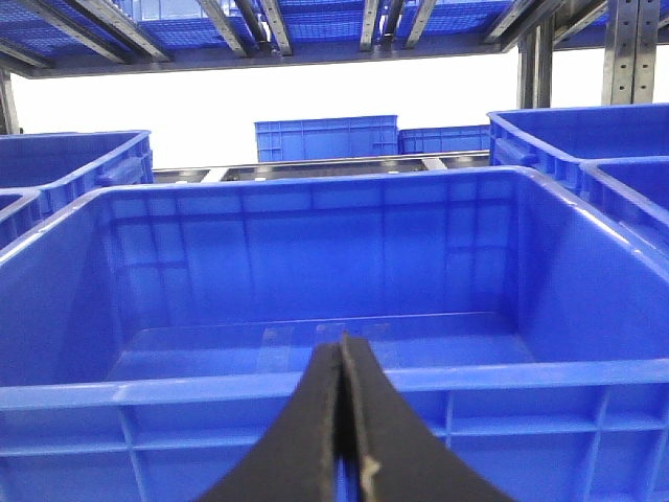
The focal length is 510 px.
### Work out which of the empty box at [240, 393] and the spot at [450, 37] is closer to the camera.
The empty box at [240, 393]

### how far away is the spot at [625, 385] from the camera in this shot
~21.3 centimetres

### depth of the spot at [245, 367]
~48.2 centimetres

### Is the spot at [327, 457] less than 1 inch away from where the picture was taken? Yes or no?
No

